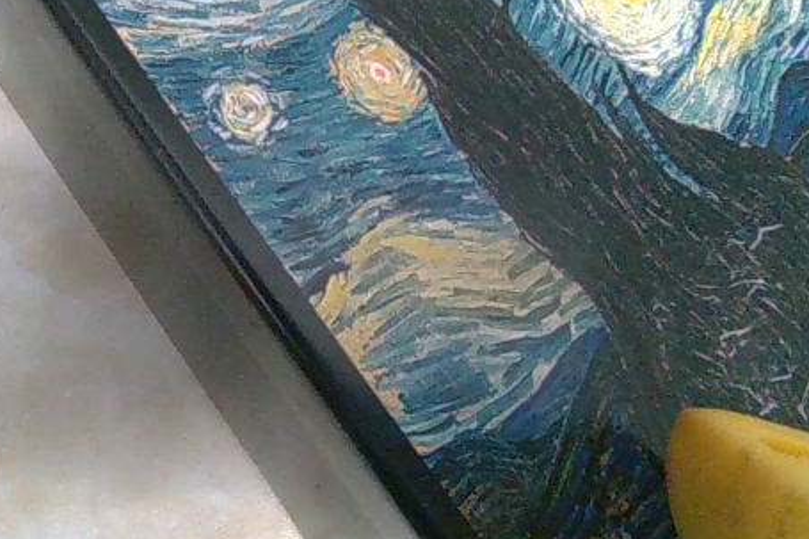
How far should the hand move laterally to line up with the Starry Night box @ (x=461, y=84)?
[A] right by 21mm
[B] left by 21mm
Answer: [A]
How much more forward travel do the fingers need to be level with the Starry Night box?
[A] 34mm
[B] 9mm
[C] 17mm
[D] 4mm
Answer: [A]
